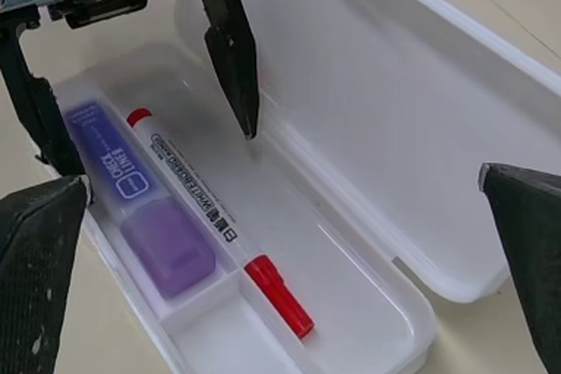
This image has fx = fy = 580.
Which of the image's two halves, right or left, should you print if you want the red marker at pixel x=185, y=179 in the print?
left

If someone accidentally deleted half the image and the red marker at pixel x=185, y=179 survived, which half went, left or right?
right

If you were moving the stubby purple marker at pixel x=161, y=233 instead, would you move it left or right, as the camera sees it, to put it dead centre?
right

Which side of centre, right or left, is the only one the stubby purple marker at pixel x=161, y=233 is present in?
left

